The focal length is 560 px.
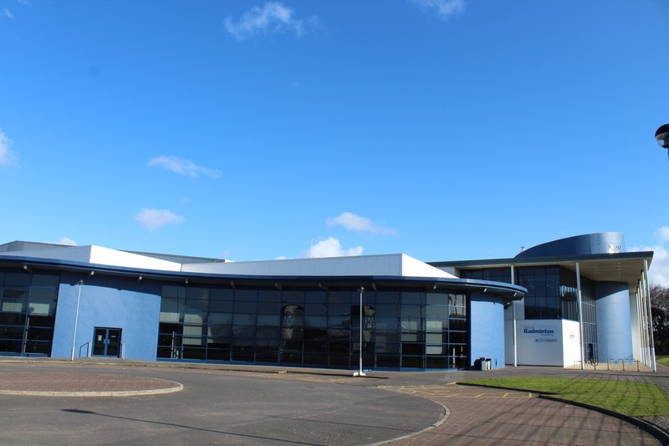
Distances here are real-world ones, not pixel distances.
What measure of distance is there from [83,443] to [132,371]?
61.3ft

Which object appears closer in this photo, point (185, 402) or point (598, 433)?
point (598, 433)

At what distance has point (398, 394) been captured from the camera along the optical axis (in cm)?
2041

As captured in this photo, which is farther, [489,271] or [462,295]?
[489,271]

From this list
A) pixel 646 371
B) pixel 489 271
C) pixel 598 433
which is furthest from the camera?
pixel 489 271

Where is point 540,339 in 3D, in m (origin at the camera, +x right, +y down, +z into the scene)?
(16.23, 9.15, 44.09)

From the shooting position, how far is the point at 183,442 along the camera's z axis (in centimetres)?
970

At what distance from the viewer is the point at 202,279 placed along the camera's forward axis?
37031 mm

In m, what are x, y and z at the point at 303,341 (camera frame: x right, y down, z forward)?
(-1.99, 7.73, 36.44)

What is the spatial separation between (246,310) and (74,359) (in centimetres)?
1065

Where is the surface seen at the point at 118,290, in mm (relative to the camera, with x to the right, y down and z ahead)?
(-13836, 4336, 35844)

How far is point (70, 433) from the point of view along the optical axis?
9.94 m

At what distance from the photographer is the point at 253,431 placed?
11.1 m

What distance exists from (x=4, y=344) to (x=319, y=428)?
93.7 ft

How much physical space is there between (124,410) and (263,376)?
15.5 metres

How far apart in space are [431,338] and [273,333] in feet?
33.6

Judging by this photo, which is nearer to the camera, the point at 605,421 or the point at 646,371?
the point at 605,421

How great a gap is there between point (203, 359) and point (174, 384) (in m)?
18.7

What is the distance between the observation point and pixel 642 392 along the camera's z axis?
67.5 feet

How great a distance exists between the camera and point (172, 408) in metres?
13.8

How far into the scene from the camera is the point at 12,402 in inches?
523

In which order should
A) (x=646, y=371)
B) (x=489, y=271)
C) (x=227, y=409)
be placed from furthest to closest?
1. (x=489, y=271)
2. (x=646, y=371)
3. (x=227, y=409)

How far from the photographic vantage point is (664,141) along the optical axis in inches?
342
